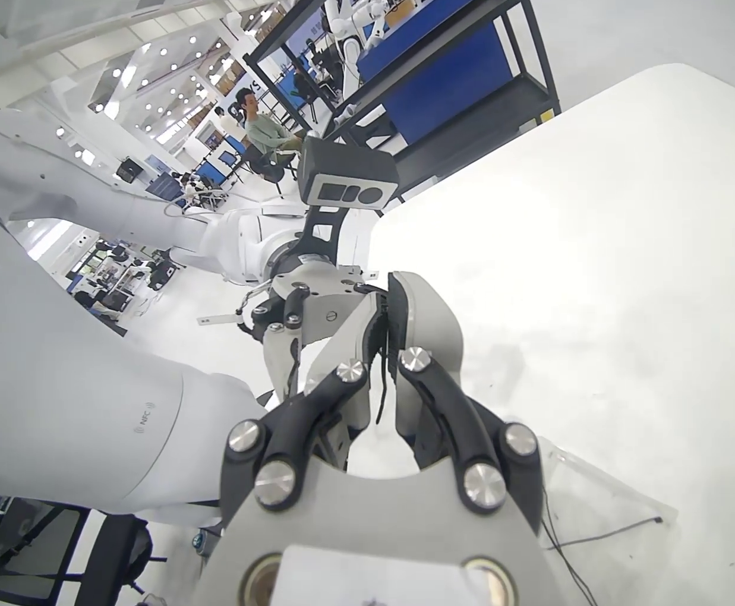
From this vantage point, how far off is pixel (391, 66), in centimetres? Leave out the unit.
108.3
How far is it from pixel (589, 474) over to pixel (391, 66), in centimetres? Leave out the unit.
140.6
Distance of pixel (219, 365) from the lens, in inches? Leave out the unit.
88.9
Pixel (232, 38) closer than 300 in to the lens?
yes
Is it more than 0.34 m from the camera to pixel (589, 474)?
no
